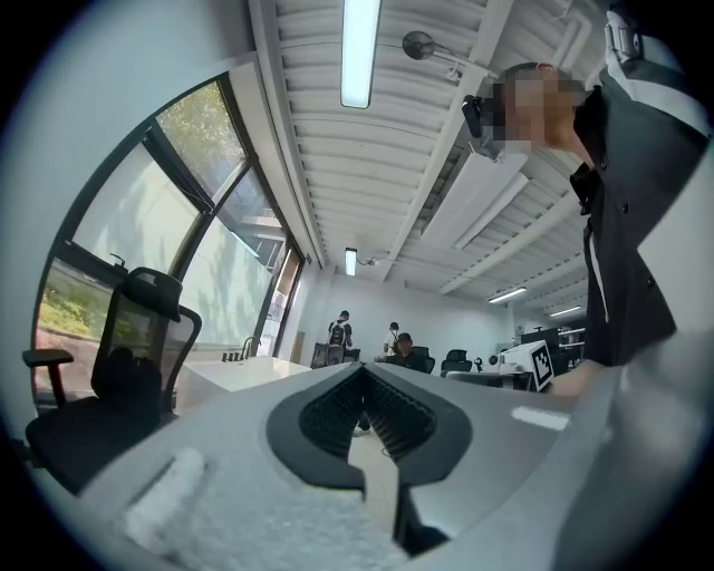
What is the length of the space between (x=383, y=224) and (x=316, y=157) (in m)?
1.43

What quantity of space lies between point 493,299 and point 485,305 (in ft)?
1.15

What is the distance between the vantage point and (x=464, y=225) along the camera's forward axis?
193.1cm

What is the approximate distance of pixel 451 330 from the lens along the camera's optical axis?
12.962 ft

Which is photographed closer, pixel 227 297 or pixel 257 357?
pixel 227 297

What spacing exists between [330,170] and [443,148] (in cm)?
131.5

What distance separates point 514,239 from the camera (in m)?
2.10

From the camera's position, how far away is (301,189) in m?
2.00

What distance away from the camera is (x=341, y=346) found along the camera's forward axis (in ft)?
10.05

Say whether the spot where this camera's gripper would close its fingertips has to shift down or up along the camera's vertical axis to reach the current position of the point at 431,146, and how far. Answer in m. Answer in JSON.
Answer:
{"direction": "up", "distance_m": 1.437}

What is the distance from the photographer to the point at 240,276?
1822 millimetres

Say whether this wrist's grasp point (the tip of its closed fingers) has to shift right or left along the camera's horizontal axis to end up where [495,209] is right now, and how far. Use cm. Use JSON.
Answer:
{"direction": "right", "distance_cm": 157.9}

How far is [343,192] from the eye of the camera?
2191mm

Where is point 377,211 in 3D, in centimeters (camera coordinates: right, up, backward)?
(26.4, 106.9, -242.5)

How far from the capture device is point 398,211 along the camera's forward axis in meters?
2.34

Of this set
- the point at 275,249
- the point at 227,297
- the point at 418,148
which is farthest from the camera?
the point at 275,249

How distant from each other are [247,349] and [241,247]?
4.817ft

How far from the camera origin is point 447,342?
384.3 centimetres

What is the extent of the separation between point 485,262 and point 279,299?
396.9 cm

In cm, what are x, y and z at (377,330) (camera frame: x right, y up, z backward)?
(42.2, -117.3, -395.4)

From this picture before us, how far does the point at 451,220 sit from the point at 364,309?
284.7cm

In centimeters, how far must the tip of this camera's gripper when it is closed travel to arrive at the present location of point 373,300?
412.2

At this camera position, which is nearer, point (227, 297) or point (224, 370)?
point (224, 370)

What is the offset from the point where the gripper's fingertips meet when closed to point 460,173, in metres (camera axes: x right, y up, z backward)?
(0.950, 1.097, -1.203)

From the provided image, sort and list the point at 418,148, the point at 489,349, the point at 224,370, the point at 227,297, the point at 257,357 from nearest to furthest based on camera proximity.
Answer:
the point at 224,370
the point at 418,148
the point at 227,297
the point at 257,357
the point at 489,349

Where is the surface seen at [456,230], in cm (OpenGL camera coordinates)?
(130.9, 70.3, -205.2)
